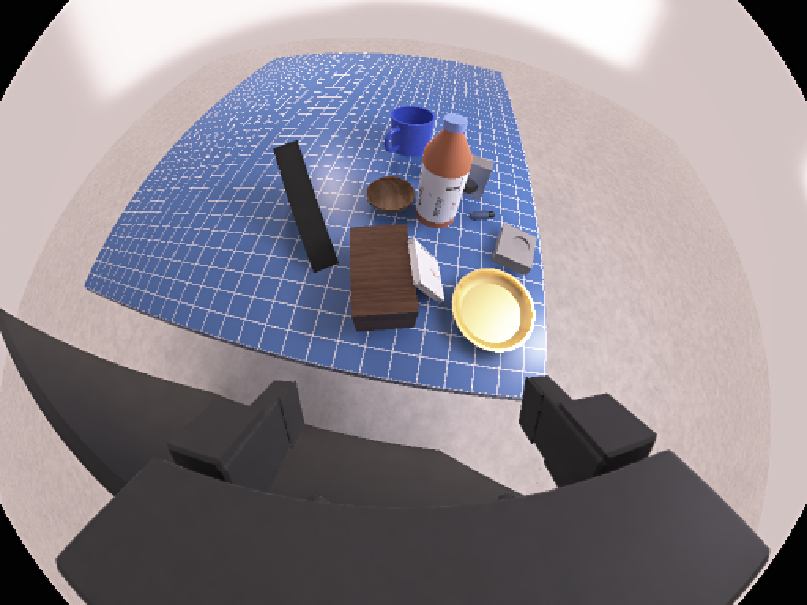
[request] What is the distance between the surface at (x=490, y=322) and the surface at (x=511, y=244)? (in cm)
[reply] 13.3 cm
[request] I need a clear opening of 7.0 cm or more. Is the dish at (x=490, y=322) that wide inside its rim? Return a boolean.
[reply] true
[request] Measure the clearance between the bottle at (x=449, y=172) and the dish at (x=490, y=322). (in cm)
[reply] 9.8 cm
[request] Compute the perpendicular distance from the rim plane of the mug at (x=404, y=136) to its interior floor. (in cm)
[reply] 7.6 cm
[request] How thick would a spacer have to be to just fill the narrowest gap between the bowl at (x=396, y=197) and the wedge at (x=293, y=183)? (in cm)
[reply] 7.9 cm
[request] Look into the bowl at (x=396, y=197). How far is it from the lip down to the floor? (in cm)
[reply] 2.4 cm
